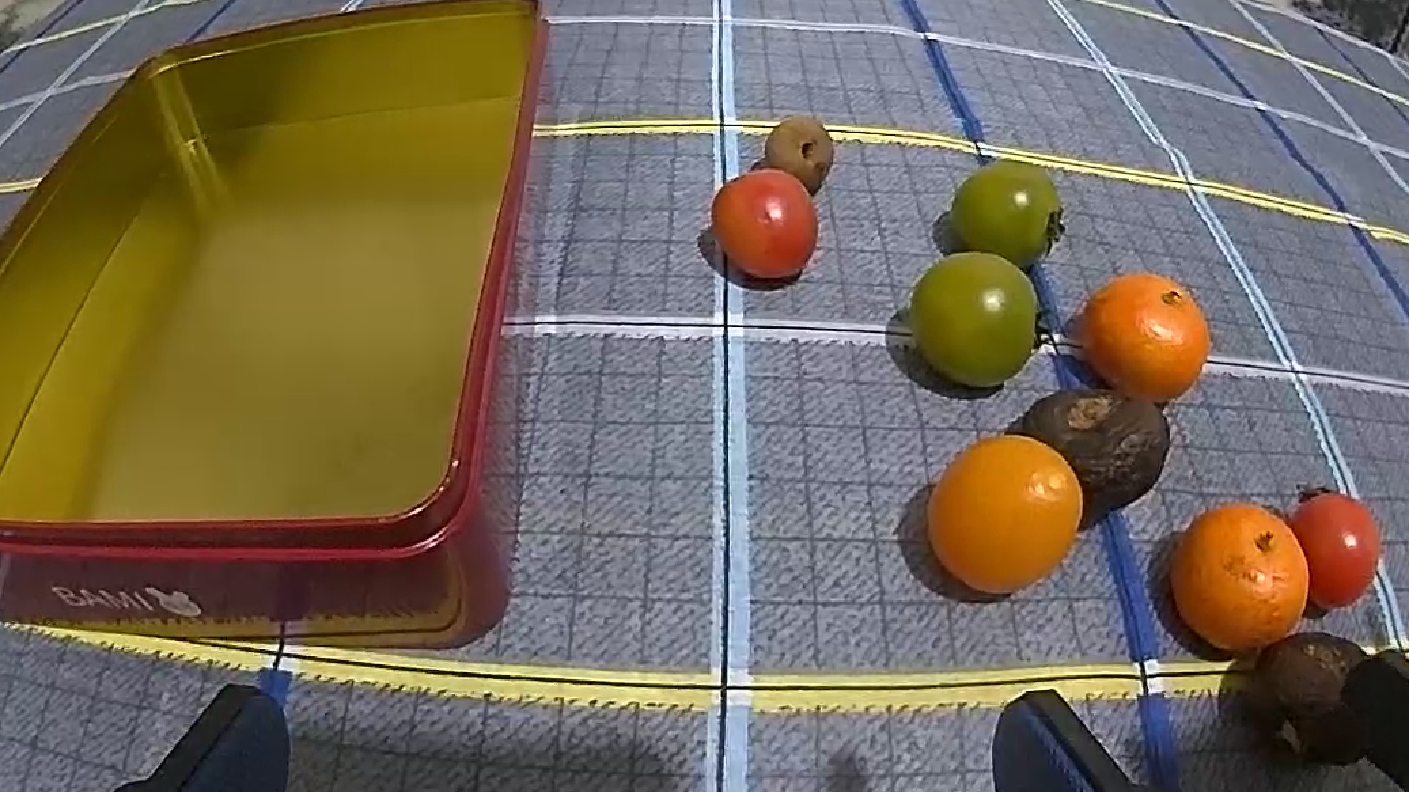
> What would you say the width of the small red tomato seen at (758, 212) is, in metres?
~0.031 metres
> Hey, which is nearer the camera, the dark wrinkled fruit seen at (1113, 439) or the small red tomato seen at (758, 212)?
The dark wrinkled fruit
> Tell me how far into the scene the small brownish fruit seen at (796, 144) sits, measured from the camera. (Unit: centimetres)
~26.4 centimetres
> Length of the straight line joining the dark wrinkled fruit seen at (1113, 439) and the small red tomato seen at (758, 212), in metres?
~0.117 metres
